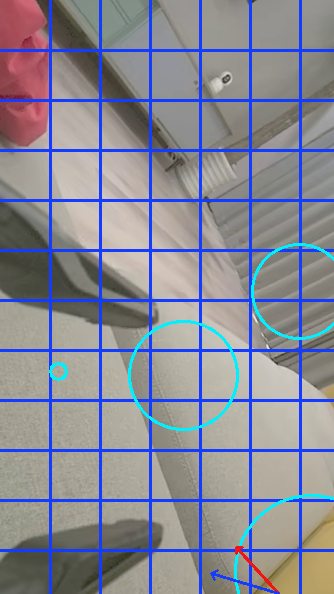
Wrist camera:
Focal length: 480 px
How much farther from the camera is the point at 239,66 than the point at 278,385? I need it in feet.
6.9 ft
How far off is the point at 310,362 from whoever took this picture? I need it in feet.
12.3 ft
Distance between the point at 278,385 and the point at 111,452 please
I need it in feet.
3.5 ft
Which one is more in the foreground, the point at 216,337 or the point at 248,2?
The point at 216,337
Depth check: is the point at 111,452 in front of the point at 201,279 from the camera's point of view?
Yes
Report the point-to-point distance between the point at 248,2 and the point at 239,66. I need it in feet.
1.5 ft
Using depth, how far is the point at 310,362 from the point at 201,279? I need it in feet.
4.6 ft
